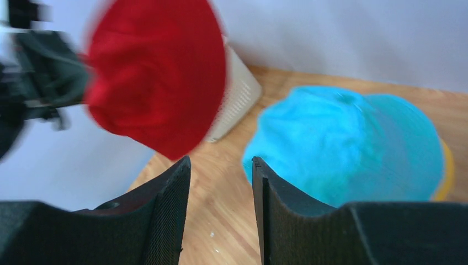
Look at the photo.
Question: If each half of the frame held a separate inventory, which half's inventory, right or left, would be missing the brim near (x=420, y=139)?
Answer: Left

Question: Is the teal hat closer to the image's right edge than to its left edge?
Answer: Yes

